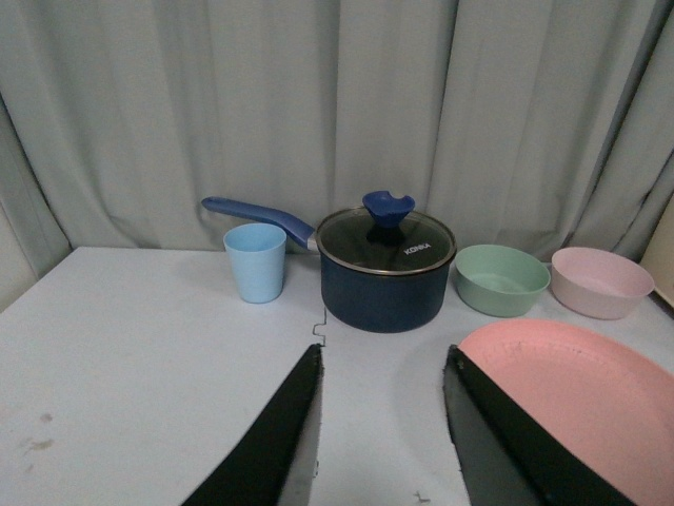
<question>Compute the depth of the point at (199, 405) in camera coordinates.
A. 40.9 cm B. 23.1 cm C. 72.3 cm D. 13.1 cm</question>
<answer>A. 40.9 cm</answer>
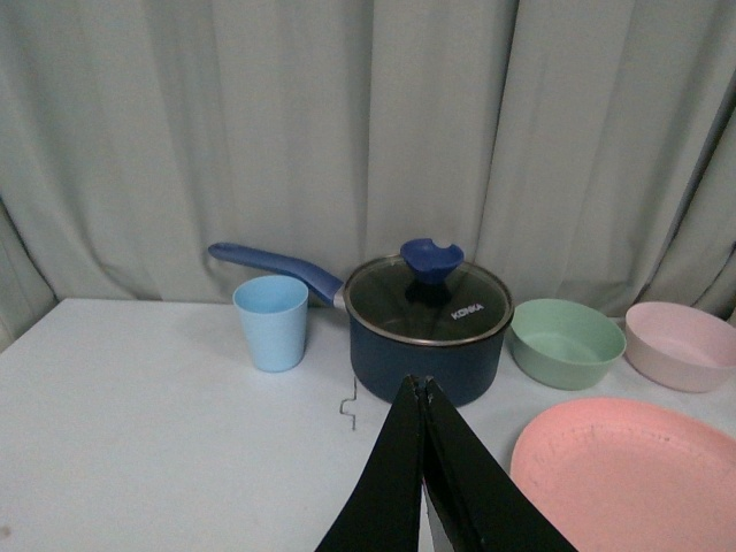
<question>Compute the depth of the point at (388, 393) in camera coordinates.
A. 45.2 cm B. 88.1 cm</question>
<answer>A. 45.2 cm</answer>
